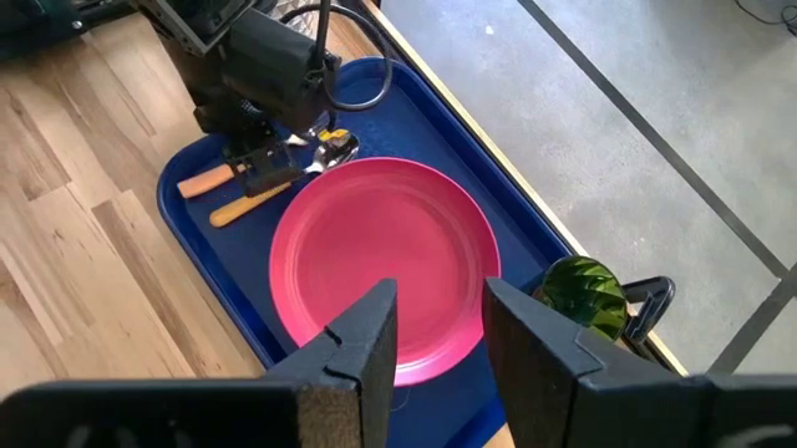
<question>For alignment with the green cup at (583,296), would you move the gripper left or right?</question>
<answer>right</answer>
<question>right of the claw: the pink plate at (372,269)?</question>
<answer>nope</answer>
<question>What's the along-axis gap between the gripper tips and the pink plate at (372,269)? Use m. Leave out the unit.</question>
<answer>0.319</answer>
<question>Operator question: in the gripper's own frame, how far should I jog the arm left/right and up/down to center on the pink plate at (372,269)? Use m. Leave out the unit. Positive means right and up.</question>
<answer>[-0.049, -0.154]</answer>
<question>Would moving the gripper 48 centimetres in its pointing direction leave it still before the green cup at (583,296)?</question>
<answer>nope</answer>
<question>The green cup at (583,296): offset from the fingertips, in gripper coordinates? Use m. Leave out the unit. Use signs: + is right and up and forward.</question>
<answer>[0.178, -0.167, 0.281]</answer>
